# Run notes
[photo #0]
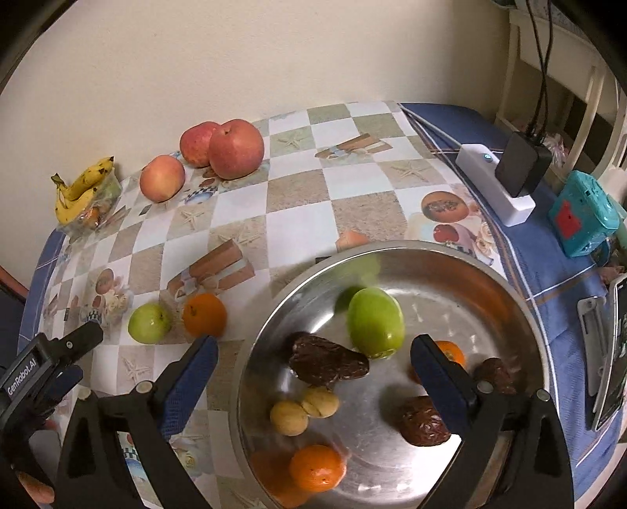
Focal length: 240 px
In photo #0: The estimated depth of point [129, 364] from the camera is 0.19 m.
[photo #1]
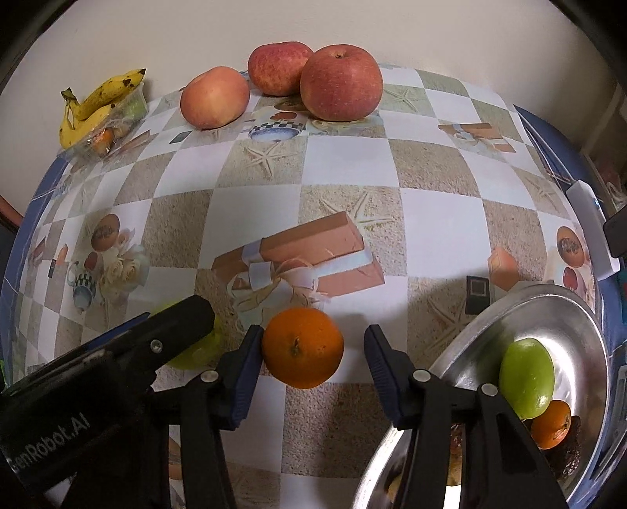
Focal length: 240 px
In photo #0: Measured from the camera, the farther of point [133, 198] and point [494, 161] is point [133, 198].
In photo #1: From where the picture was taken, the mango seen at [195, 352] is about 0.11 m away.
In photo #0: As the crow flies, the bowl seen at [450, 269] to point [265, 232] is 0.17 m.
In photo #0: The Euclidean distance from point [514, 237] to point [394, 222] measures 0.14 m.
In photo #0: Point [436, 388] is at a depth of 0.08 m.
